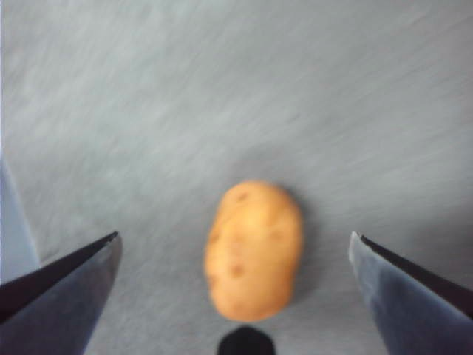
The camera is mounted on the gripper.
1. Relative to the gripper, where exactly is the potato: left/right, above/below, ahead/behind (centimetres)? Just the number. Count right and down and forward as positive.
[0.8, 4.2, 5.6]
